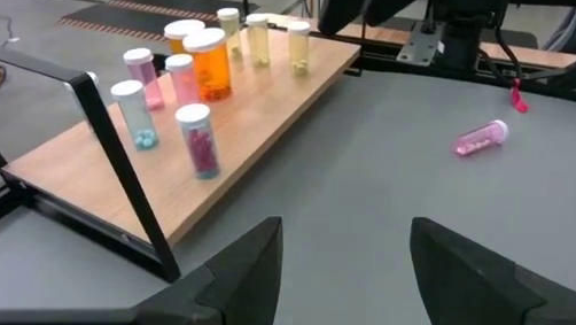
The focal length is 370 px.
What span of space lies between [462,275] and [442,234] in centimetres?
1.6

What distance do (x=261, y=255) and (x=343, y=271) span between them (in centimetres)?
24.0

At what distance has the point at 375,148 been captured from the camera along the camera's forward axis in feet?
1.389

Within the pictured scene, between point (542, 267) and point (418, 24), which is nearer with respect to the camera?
point (542, 267)

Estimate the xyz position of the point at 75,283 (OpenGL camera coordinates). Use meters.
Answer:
(-0.171, -0.097, -0.309)

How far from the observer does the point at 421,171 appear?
1.273 feet

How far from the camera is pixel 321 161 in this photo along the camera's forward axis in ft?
1.360

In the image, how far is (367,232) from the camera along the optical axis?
33.4 cm

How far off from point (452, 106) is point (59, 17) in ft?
10.737

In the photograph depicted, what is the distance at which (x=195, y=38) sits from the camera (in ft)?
1.326

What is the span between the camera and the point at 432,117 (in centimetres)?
45.6

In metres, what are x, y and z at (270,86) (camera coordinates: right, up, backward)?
(-0.021, 0.091, -0.454)

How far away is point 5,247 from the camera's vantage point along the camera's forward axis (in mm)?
342

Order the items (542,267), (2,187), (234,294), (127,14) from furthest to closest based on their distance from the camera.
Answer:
(127,14)
(2,187)
(542,267)
(234,294)

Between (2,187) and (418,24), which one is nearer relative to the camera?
(2,187)

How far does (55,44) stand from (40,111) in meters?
0.792

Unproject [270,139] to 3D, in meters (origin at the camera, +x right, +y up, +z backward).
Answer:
(-0.017, 0.023, -0.381)

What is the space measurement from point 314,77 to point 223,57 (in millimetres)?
118

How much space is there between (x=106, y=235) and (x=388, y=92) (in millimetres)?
381

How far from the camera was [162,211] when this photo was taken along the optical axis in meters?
0.303

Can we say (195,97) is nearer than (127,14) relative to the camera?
Yes

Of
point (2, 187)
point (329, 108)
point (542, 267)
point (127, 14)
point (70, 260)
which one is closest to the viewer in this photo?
point (542, 267)

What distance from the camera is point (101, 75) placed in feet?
7.126
